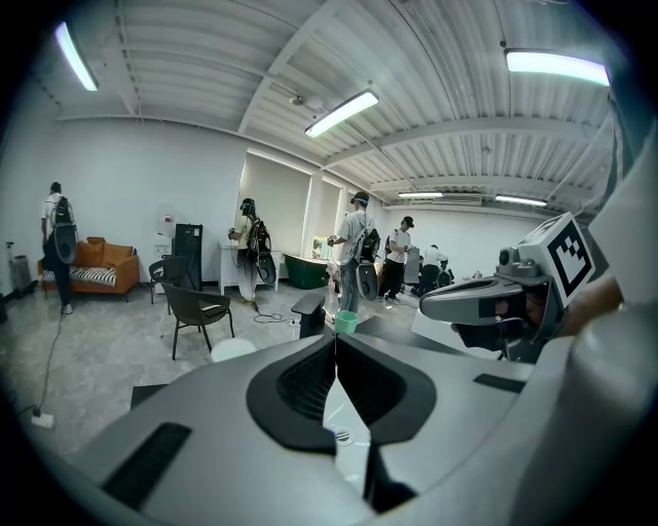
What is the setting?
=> A large white-walled indoor room
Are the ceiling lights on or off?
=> The ceiling lights are on.
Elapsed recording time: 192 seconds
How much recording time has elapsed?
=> The elapsed recording time is 192 seconds.
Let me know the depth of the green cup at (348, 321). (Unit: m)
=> 0.42 m.
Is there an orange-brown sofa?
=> Yes, there is an orange-brown sofa on the left.
